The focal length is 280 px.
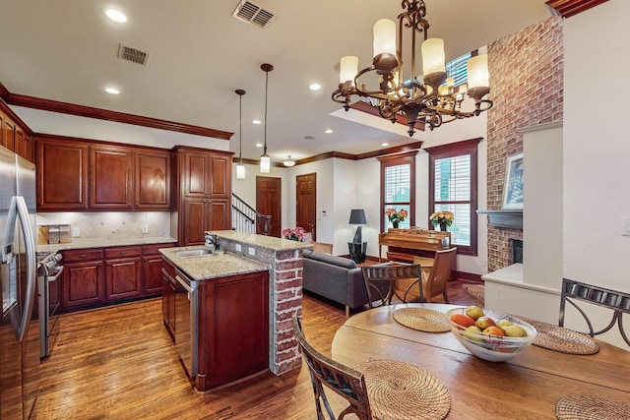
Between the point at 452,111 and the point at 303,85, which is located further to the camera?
the point at 303,85

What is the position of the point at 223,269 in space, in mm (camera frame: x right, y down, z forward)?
(-772, 501, 2352)

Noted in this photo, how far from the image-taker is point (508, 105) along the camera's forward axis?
14.0 ft

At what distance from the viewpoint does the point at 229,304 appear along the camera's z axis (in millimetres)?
2229

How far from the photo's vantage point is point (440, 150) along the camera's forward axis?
18.9 feet

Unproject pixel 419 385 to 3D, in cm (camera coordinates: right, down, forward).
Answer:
(38, 63, 100)

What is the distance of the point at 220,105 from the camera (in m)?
3.95

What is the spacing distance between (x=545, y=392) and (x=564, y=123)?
206 cm

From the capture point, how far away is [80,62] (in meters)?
2.80

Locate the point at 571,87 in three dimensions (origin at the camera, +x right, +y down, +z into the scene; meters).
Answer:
(1.91, -0.92, 2.07)

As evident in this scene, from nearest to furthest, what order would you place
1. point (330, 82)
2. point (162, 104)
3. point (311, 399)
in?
1. point (311, 399)
2. point (330, 82)
3. point (162, 104)

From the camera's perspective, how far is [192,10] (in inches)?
81.6

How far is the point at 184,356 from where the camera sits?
7.72 feet

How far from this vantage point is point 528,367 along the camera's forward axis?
112 centimetres

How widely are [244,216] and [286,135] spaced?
8.50 feet

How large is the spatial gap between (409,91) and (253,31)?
1.40 meters

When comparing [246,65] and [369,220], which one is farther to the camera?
[369,220]

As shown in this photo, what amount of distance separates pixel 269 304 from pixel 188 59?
8.21 feet

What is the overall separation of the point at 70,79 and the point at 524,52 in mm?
5840

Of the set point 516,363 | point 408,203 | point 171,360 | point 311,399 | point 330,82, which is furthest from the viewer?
point 408,203

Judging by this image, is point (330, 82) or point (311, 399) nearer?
point (311, 399)

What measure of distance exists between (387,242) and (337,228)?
5.05 feet

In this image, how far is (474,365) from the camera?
113 centimetres
